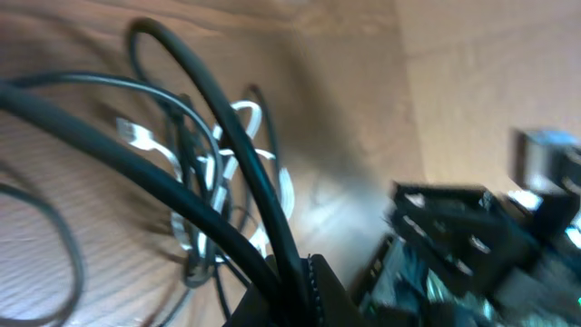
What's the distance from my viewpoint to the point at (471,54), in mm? around 711mm
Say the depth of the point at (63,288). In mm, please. around 169mm
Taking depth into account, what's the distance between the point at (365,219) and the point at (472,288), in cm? around 31.3cm
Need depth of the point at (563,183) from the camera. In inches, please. around 7.5in
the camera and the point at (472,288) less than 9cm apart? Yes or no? no
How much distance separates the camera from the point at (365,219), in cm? around 51.4cm
